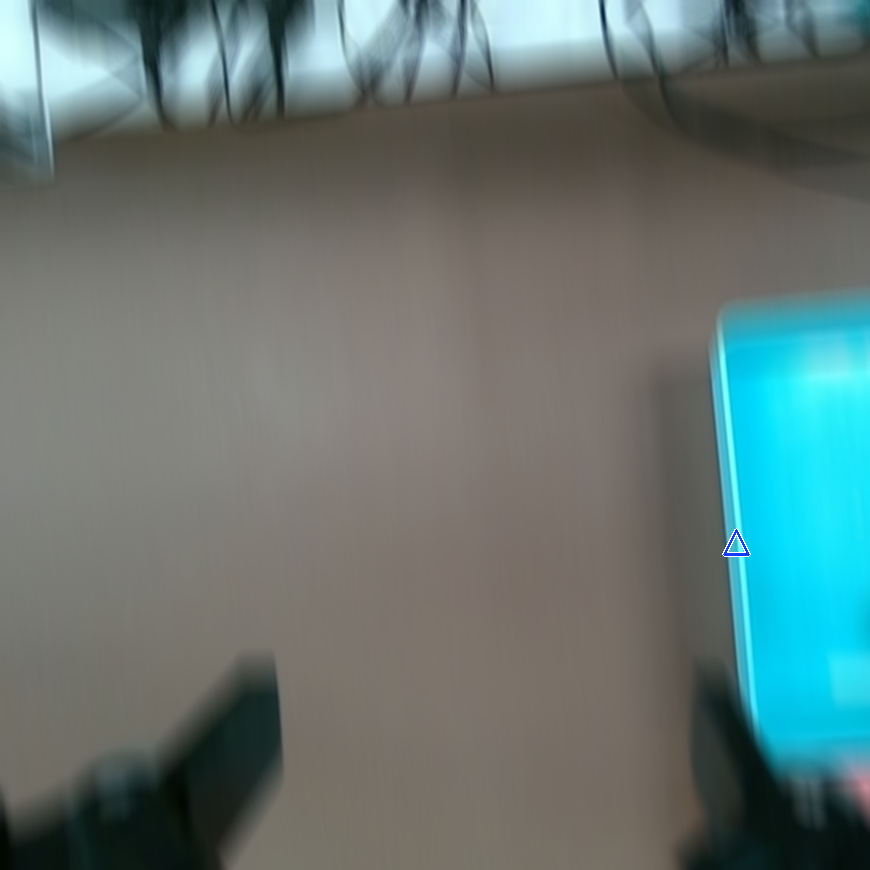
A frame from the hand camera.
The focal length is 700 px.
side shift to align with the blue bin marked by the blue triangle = right: 16cm
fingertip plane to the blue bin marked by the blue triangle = 34cm
